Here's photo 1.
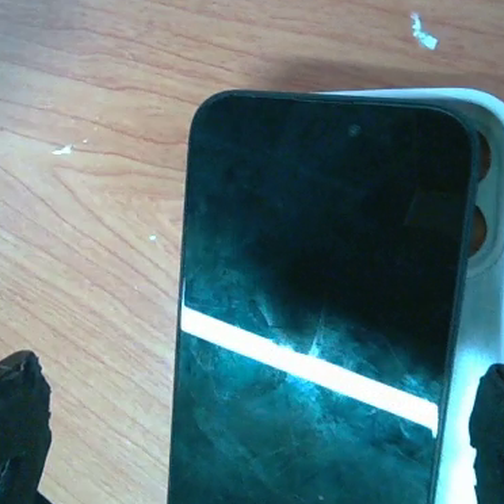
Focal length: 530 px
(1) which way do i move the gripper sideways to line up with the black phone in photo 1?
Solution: right
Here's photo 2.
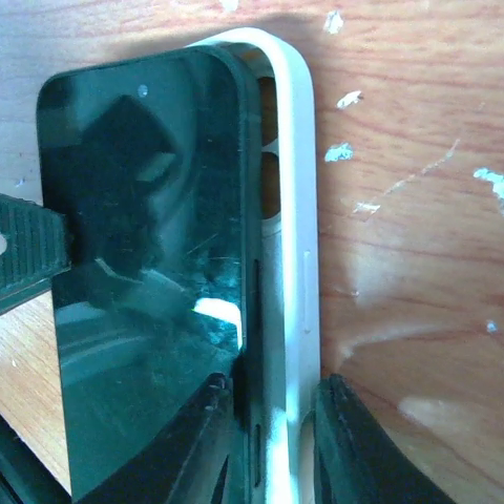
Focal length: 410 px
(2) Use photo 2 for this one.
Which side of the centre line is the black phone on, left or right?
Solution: left
